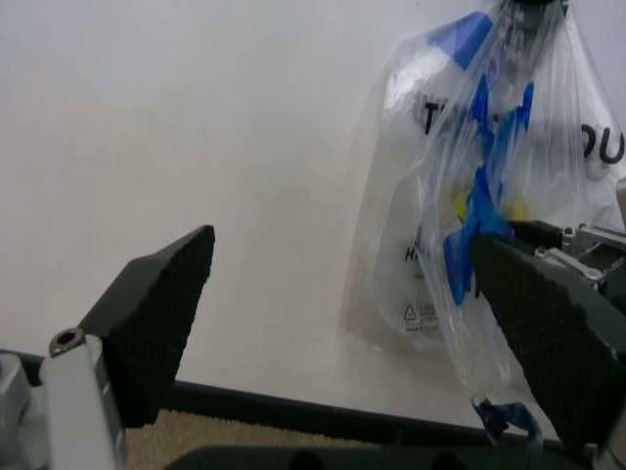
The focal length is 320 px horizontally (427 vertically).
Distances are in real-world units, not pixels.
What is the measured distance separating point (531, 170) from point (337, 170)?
0.880 ft

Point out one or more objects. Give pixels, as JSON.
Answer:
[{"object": "bag", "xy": [509, 196]}]

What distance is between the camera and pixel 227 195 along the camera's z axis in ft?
1.663

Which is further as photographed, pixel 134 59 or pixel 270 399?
pixel 270 399

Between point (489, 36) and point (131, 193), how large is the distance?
1.789 ft

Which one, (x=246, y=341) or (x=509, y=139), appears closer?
(x=509, y=139)

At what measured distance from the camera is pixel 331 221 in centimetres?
52.0

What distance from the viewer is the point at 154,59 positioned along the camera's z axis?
447 mm

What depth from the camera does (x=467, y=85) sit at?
16.91 inches

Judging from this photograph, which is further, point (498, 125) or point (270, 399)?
point (270, 399)

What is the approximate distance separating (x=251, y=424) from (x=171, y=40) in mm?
549

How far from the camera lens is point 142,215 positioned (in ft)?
1.694

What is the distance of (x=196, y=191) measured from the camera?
19.88 inches

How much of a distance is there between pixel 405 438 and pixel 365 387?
13.4 cm

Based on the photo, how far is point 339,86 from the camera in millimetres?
457

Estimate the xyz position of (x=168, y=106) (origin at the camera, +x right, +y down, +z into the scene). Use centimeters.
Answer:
(-20.8, -14.3, 46.7)

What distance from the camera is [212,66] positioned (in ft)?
1.473

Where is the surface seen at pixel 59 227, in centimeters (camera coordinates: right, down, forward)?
(-41.6, -1.0, 52.3)
